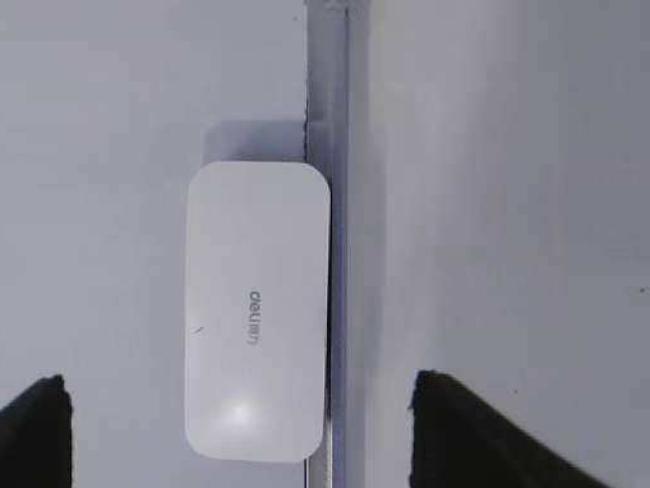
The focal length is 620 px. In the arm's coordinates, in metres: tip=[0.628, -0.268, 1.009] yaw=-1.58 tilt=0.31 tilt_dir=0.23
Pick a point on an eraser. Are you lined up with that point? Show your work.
Eraser: at (257, 313)
Where the gripper would land: (257, 302)
Offset right in the picture: about 0.000 m
Offset up in the picture: about -0.005 m
Picture right, in the arm's axes = (cos(yaw), sin(yaw)) = (cos(-1.58), sin(-1.58)) = (-0.009, -1.000)
Picture up, in the arm's axes = (-sin(yaw), cos(yaw)) = (1.000, -0.009)
Move = offset right * picture right + offset up * picture up = 0.000 * (-0.009, -1.000) + (-0.005) * (1.000, -0.009) = (-0.005, 0.000) m
New position = tip + move = (0.628, -0.268) + (-0.005, 0.000) = (0.623, -0.268) m
Distance to move = sqrt((-0.005)^2 + 0.000^2) = 0.005 m
Lined up (within 0.02 m)? 0.005 < 0.02, so yes
